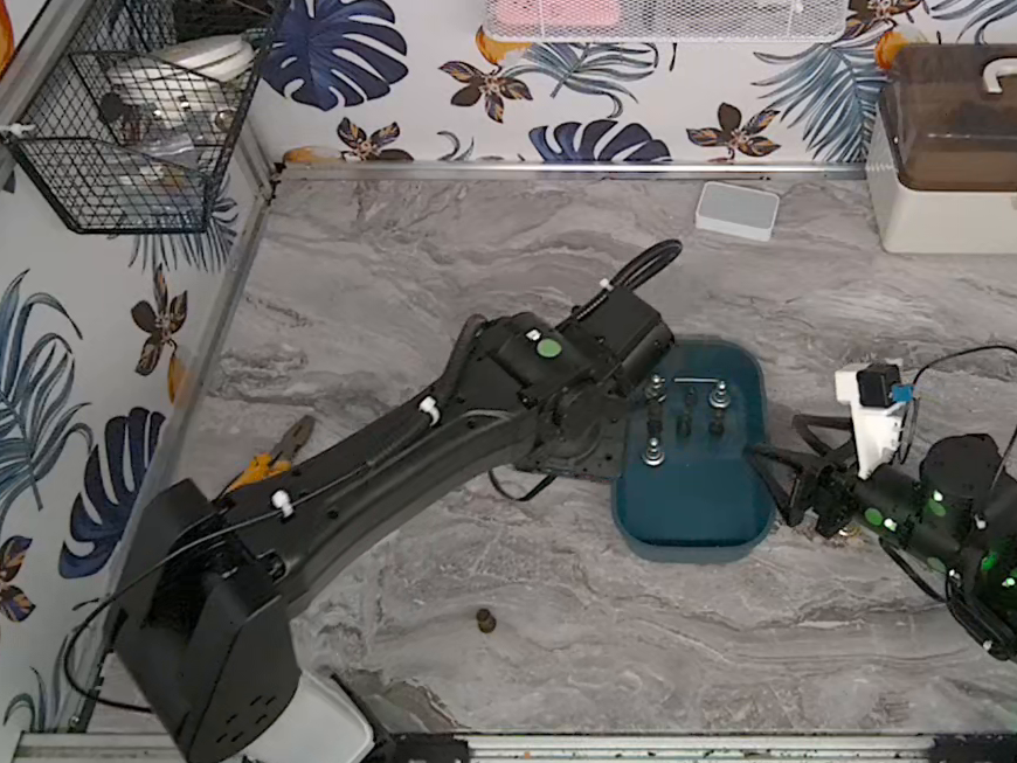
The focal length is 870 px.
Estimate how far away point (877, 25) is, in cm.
109.3
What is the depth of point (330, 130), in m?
1.22
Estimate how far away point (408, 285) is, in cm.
111.4
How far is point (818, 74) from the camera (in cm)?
115.8
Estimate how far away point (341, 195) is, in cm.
121.8
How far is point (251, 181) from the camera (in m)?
1.24
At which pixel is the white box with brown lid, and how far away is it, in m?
(977, 148), 1.046 m
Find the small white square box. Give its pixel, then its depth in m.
(741, 210), 1.174 m
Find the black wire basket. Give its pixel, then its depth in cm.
(131, 91), 82.6 cm
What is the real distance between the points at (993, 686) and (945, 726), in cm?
6.2
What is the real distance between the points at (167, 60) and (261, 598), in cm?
57.7
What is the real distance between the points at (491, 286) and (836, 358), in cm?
43.9
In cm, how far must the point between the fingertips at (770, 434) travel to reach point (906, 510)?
14.8
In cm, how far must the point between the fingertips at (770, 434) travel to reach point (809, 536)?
16.7
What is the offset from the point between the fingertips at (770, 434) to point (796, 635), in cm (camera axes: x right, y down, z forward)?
3.0, 20.2, 3.3
